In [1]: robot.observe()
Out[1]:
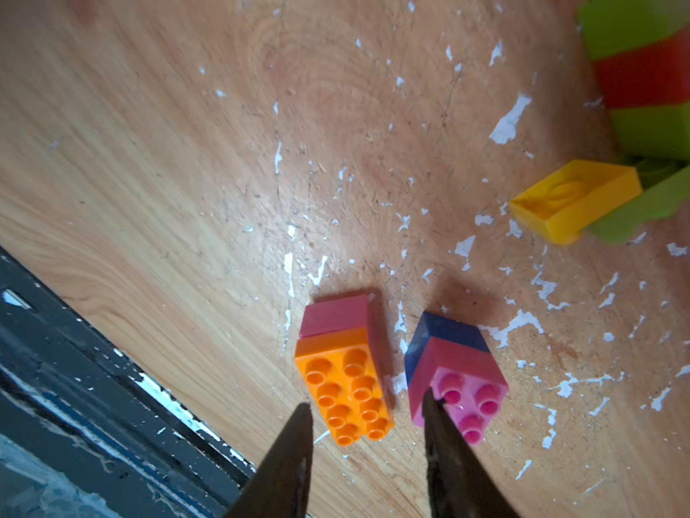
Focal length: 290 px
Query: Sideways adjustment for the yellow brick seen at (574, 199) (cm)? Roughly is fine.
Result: Right by 7 cm.
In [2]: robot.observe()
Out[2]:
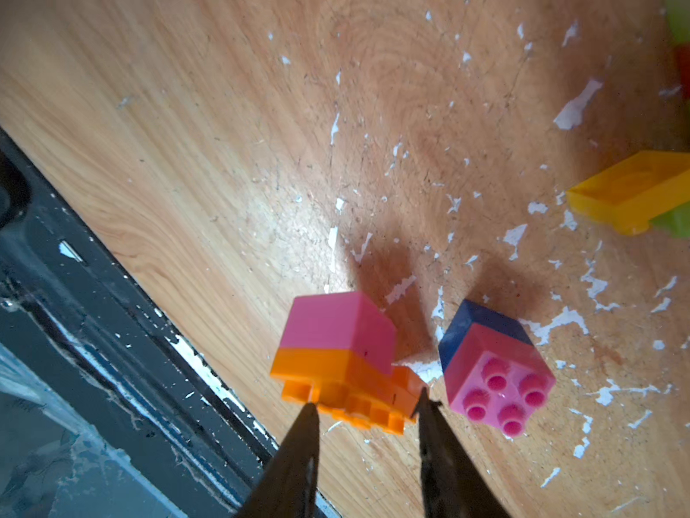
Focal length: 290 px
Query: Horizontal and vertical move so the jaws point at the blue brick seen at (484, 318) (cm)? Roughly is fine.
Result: Right by 5 cm and up by 0 cm.
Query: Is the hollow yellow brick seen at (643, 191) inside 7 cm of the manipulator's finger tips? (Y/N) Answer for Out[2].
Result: N.
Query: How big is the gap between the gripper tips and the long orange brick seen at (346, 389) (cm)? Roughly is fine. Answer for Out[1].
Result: 3 cm.
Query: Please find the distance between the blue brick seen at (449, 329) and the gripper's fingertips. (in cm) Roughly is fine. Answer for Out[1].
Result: 6 cm.
